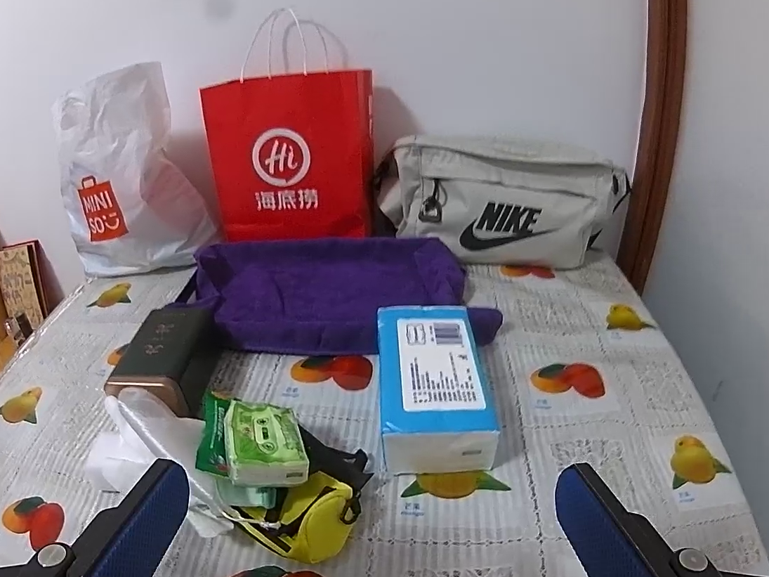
When the purple cloth tray at (326, 291) and the yellow pouch at (310, 518) are compared by camera distance, the farther is the purple cloth tray.
When the white Miniso bag at (121, 177) and the dark box at (163, 358) are compared by camera distance, the farther is the white Miniso bag.
When the blue tissue pack at (435, 384) and the grey Nike bag at (503, 202) are compared by camera distance, the farther is the grey Nike bag.
Side to side, the width of the blue tissue pack at (435, 384) is about 9 cm.
The depth at the red paper bag at (290, 153) is 56 cm.
Measured point to point, the blue tissue pack at (435, 384) and the yellow pouch at (310, 518) are 14 cm apart.
